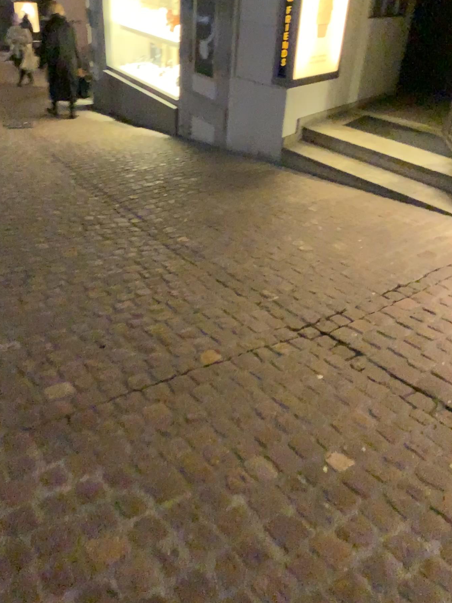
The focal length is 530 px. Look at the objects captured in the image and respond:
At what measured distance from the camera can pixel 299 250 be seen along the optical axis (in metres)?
3.37

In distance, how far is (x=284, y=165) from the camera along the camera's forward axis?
16.2 ft

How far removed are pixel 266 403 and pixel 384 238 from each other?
196 cm

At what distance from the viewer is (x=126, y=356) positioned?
226 centimetres

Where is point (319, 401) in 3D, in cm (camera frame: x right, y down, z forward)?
(36, 38, 204)

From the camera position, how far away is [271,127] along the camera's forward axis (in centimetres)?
493

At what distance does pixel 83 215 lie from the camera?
3975 mm

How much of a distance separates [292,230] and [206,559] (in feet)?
8.55

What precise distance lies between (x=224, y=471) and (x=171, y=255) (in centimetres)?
186

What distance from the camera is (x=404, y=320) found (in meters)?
2.61

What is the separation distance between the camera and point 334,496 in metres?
1.61

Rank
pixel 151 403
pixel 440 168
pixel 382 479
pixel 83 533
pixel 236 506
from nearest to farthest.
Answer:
1. pixel 83 533
2. pixel 236 506
3. pixel 382 479
4. pixel 151 403
5. pixel 440 168

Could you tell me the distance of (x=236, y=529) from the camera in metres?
1.48

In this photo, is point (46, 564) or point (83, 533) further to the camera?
point (83, 533)

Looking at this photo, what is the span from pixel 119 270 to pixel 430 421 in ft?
6.13

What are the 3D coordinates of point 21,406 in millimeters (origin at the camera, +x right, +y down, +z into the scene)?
(-733, 374, 1910)

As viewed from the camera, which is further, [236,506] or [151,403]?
[151,403]

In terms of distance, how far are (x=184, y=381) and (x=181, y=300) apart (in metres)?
0.73

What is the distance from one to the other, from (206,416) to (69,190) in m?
3.31

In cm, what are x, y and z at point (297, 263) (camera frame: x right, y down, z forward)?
(43, -23, 321)

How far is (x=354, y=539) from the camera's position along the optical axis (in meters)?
1.48

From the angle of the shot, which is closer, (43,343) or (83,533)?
(83,533)

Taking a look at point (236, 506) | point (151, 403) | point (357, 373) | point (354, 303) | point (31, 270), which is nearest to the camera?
point (236, 506)
